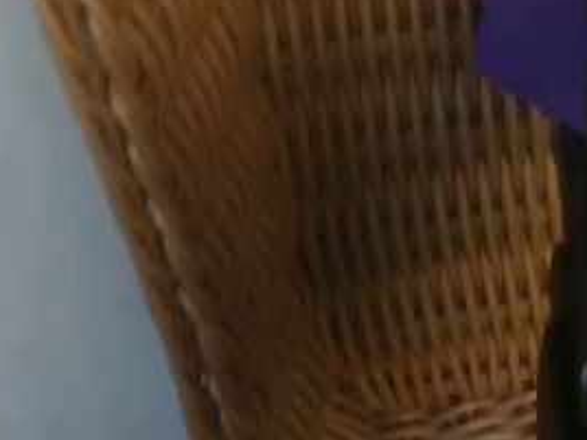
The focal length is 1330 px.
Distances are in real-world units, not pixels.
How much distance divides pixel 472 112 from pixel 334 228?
1.78 inches

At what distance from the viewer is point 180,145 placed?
0.264 m

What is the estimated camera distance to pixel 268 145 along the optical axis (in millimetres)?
307

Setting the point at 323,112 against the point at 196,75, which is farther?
the point at 323,112

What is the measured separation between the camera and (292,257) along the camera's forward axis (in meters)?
0.326

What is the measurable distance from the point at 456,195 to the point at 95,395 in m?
0.124

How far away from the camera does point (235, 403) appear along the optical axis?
0.295 meters

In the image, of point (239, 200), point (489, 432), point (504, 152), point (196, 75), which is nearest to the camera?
point (196, 75)

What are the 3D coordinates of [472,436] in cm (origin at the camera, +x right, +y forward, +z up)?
(4.8, 35.7, -5.9)

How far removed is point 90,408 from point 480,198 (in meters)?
0.133

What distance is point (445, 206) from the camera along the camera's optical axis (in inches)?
12.64

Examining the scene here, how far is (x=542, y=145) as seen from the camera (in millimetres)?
311

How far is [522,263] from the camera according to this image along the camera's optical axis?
33.3 cm

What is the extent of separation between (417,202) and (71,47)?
0.110 m

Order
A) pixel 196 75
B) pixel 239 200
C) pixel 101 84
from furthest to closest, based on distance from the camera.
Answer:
pixel 239 200 → pixel 196 75 → pixel 101 84

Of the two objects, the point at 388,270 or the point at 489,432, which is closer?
the point at 388,270

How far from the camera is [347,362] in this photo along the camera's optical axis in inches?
13.86

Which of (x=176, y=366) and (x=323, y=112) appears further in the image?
(x=323, y=112)

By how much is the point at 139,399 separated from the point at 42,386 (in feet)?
0.086

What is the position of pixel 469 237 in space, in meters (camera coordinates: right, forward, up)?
(0.043, 0.327, -0.004)

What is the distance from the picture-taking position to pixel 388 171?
31.8 centimetres

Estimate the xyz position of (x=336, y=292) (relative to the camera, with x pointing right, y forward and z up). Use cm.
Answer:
(1.1, 33.8, -1.8)

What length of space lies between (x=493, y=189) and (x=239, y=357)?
75 mm
